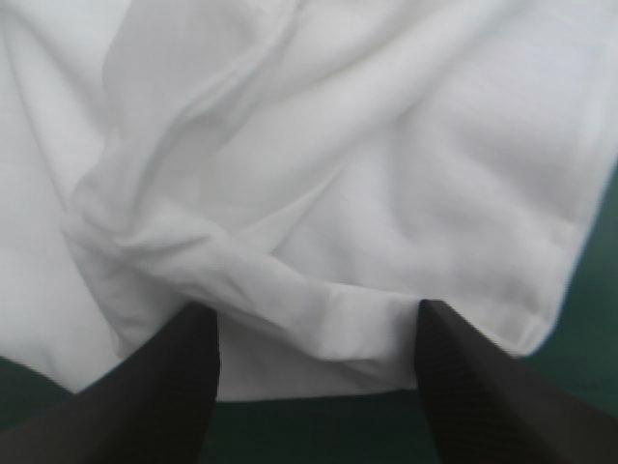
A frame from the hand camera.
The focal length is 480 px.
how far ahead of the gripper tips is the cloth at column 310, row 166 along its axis 19 millimetres
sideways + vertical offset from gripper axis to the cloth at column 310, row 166 1 millimetre left; 39 millimetres up
